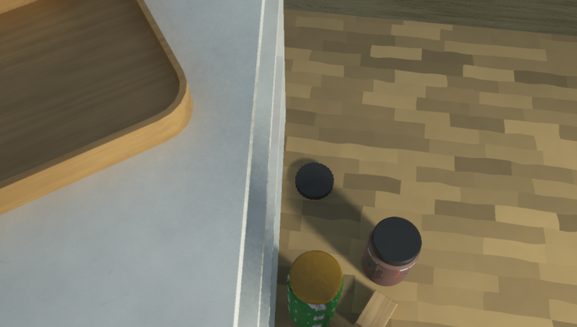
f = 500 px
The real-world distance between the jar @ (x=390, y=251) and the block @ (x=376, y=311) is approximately 9.5 centimeters.
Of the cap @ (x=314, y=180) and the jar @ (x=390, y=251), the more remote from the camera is the cap.
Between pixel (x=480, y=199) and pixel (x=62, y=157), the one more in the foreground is pixel (x=62, y=157).
